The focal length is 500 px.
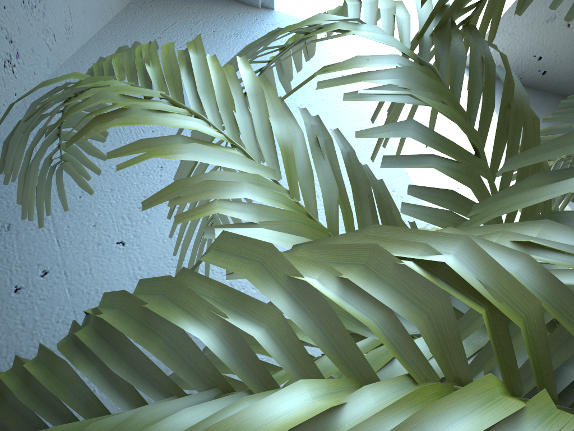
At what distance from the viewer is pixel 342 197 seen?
1.16 feet

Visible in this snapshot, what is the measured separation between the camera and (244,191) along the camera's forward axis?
0.32 meters

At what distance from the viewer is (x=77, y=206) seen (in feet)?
3.26

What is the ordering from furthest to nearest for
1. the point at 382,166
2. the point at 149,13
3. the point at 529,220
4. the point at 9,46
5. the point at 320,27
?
the point at 149,13 > the point at 9,46 > the point at 320,27 > the point at 382,166 > the point at 529,220

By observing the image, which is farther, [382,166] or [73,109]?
[73,109]

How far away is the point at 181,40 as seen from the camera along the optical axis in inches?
58.1

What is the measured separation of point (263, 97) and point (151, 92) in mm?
83

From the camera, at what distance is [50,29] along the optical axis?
47.0 inches

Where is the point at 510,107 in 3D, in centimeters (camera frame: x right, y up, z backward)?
(16, 8, -36)

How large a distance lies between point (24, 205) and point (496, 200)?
53cm

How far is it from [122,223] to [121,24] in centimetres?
77

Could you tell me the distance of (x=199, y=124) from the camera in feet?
1.12

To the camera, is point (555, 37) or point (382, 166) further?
point (555, 37)

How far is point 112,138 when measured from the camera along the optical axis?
114cm

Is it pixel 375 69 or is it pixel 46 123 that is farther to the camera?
pixel 375 69

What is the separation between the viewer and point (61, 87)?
41 centimetres

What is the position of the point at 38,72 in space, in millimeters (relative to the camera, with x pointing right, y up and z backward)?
(-600, 346, -1202)

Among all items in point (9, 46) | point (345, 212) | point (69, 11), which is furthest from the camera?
point (69, 11)

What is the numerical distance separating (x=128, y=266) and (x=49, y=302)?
14 cm

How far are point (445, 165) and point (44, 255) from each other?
807 millimetres

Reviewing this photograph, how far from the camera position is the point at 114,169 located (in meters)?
1.08

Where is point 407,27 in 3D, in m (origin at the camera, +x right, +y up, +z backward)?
(0.09, 0.14, -0.38)

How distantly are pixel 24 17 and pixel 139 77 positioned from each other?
2.98ft
